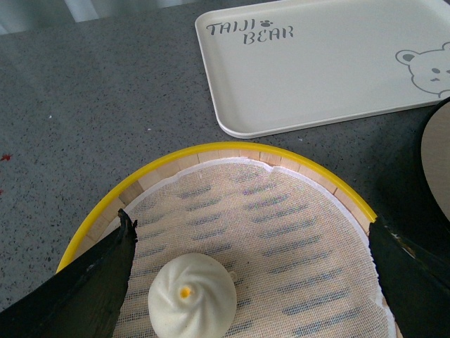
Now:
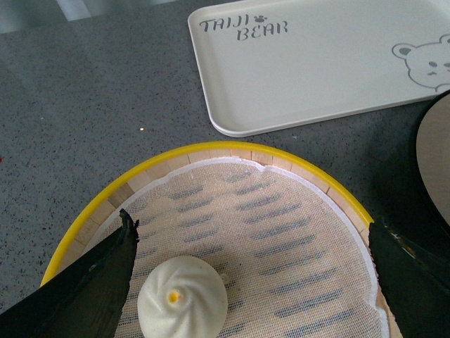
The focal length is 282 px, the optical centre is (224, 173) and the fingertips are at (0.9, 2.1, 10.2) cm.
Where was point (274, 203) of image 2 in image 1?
[281, 203]
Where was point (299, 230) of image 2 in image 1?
[306, 230]
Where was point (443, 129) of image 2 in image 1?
[447, 133]
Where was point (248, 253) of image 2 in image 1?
[256, 252]
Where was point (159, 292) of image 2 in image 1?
[170, 288]
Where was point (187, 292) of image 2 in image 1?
[198, 288]
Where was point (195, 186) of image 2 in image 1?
[204, 186]
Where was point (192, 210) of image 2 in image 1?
[200, 209]
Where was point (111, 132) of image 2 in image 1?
[119, 132]
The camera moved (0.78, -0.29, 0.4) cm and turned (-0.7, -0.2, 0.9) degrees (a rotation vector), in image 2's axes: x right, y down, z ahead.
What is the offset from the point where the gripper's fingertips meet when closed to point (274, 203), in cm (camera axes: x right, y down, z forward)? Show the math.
Same point in image 1: (281, 203)
Lens distortion: small
Corrected for the turn = (281, 203) rotated by (0.7, 0.2, -0.9) degrees = (282, 199)
Disparity in x = 282 - 274 = 8 px, too small to triangulate
Estimated depth ≈ 22.4 cm
Right of the camera = (x - centre x) * depth / focal length = (274 - 224) * 22.4 / 282 = 4.0 cm
Down from the camera = (y - centre y) * depth / focal length = (203 - 173) * 22.4 / 282 = 2.4 cm
From the fingertips = (right, down, depth) - fingertips = (4.0, 2.4, 22.4) - (0.9, 2.1, 10.2) = (3.1, 0.3, 12.2) cm
Between the fingers? no
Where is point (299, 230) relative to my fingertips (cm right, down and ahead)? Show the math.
Same point in image 1: (306, 230)
Lens distortion: small
Corrected for the turn = (306, 230) rotated by (0.7, 0.2, -0.9) degrees = (308, 225)
Disparity in x = 308 - 299 = 9 px, too small to triangulate
Estimated depth ≈ 21.2 cm
Right of the camera = (x - centre x) * depth / focal length = (299 - 224) * 21.2 / 282 = 5.6 cm
Down from the camera = (y - centre y) * depth / focal length = (230 - 173) * 21.2 / 282 = 4.3 cm
From the fingertips = (right, down, depth) - fingertips = (5.6, 4.3, 21.2) - (0.9, 2.1, 10.2) = (4.7, 2.2, 11.0) cm
Between the fingers? no
